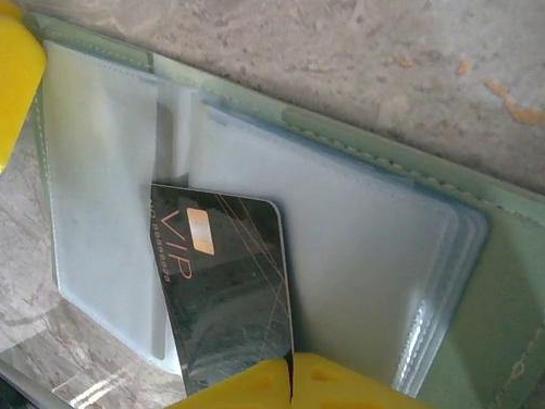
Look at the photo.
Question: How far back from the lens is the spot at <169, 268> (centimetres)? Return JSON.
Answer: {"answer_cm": 11.7}

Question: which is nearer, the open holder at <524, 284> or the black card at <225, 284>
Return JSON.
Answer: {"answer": "open holder"}

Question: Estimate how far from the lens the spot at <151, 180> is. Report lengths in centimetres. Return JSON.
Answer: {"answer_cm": 11.8}

